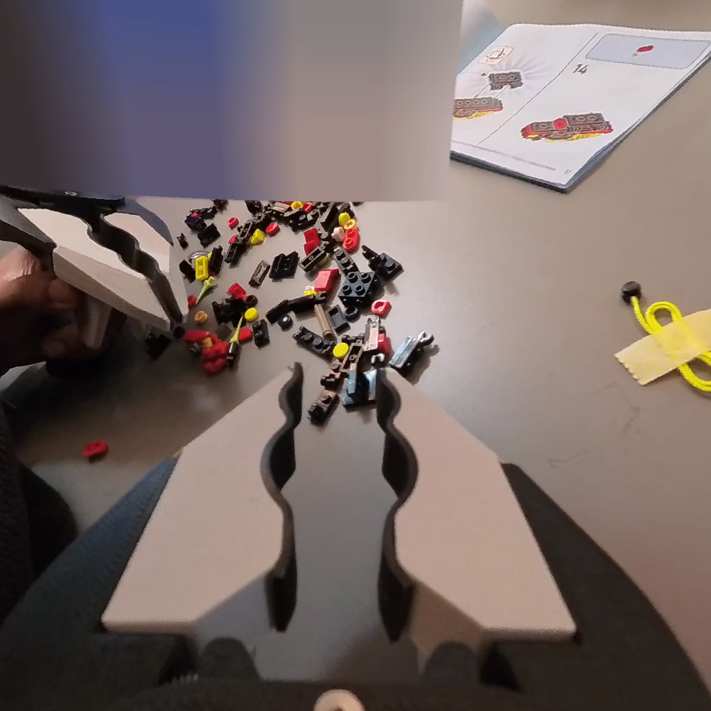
- How far is the spot at pixel column 259, row 346 to the spot at pixel column 437, row 666 (millimetres)? Return JSON.
- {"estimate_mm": 212}
- Let me check the distance from the bluish brick @ column 362, row 387 to the grey table @ column 575, row 455. I need it in millimetres. Return JSON.
- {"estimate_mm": 88}
- Has the bluish brick @ column 362, row 387 got more than 400 millimetres of space between it and the camera? Return JSON.
- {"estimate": false}
